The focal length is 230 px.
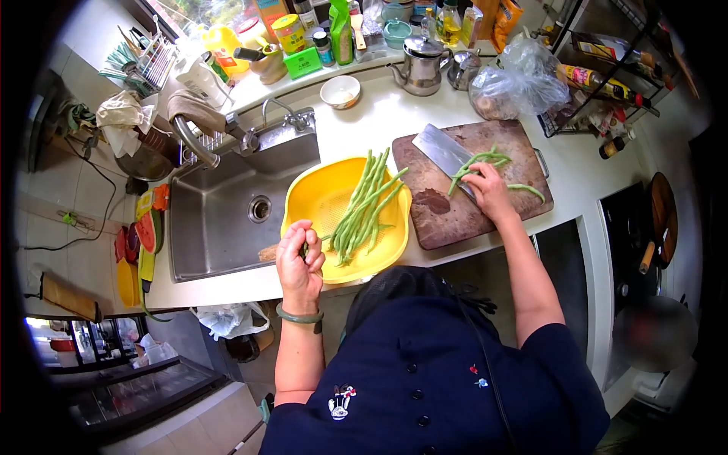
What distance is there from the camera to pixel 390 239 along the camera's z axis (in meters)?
0.54

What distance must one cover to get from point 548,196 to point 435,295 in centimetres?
40.9

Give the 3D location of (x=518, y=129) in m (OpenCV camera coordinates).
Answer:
(0.418, -0.254, 0.531)

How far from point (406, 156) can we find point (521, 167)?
12.45 inches

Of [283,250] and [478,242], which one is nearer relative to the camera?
[283,250]

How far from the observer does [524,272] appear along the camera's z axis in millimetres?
339

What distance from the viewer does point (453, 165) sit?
0.52 m

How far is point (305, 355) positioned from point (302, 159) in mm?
768

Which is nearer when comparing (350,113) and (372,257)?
(372,257)

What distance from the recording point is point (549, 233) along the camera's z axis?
791 mm

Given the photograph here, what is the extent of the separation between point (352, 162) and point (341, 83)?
0.24 meters

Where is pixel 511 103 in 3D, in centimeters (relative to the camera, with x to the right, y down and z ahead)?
(39.6, -32.8, 51.6)

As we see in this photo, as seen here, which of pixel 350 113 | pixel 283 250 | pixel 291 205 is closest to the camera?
pixel 283 250

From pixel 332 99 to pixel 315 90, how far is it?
0.283ft

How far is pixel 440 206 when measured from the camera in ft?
1.71

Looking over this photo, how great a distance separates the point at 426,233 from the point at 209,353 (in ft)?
6.18

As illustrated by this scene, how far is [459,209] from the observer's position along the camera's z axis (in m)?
0.51

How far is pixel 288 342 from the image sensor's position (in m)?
0.31

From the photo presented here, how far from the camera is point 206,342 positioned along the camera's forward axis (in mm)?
1278

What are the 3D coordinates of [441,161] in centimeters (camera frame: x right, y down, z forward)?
(16.6, -13.7, 52.9)

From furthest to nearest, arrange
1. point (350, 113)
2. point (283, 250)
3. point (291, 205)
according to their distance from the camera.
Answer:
point (350, 113), point (291, 205), point (283, 250)

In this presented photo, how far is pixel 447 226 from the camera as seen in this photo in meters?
0.51
